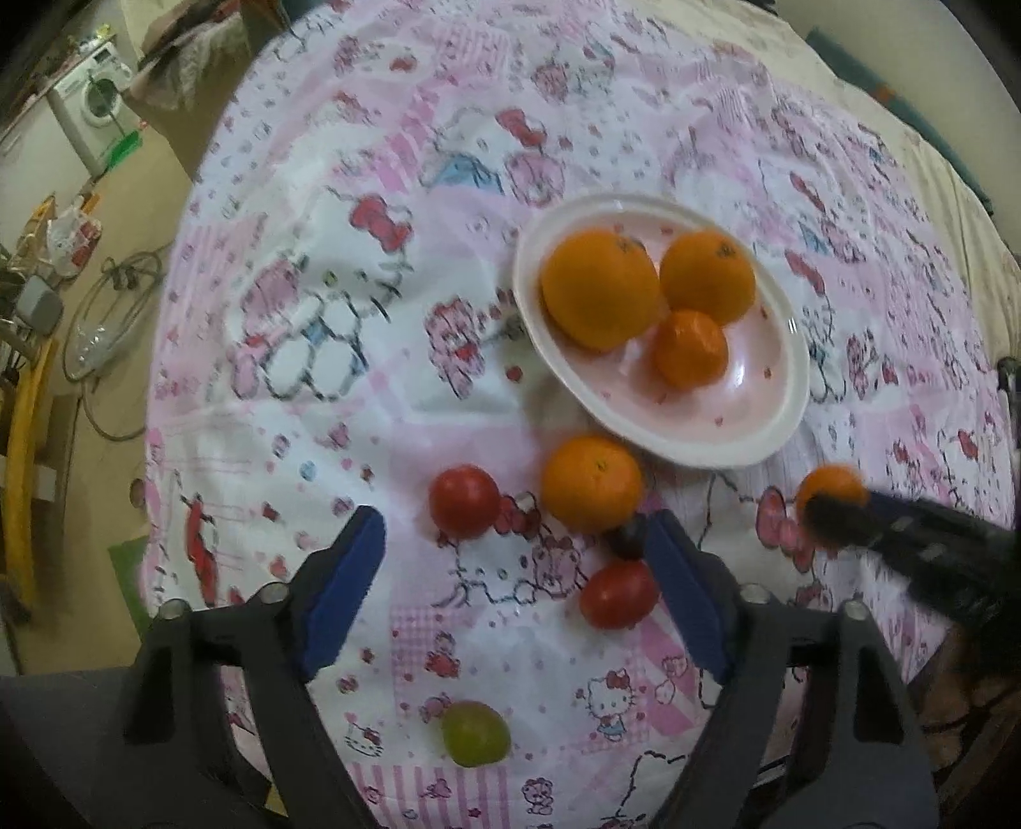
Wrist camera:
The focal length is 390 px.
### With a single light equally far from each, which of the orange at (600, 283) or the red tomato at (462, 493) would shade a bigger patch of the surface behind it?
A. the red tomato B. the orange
B

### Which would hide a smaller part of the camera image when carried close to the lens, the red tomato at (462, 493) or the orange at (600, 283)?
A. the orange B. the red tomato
B

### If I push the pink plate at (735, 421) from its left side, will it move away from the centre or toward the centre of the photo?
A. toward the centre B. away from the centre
B

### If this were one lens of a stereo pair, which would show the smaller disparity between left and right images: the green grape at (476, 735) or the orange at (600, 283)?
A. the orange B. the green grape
A

